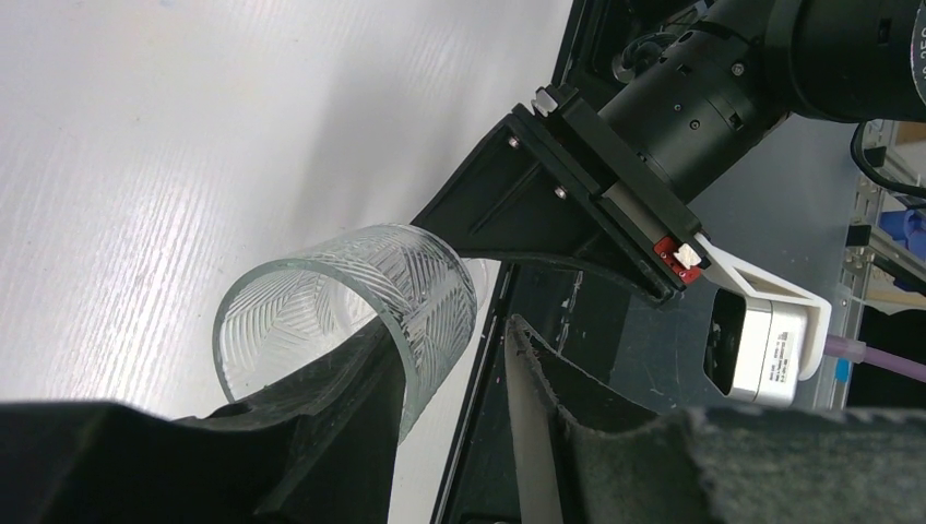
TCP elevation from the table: 21.4 cm
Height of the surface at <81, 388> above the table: 0.0 cm
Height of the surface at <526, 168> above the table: 17.9 cm
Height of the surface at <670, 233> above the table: 22.2 cm
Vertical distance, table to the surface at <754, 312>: 23.6 cm
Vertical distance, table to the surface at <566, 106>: 20.4 cm
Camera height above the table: 34.8 cm
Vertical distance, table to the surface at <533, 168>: 18.2 cm
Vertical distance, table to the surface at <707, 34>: 22.1 cm
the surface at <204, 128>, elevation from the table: 0.0 cm
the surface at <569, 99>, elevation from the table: 20.5 cm
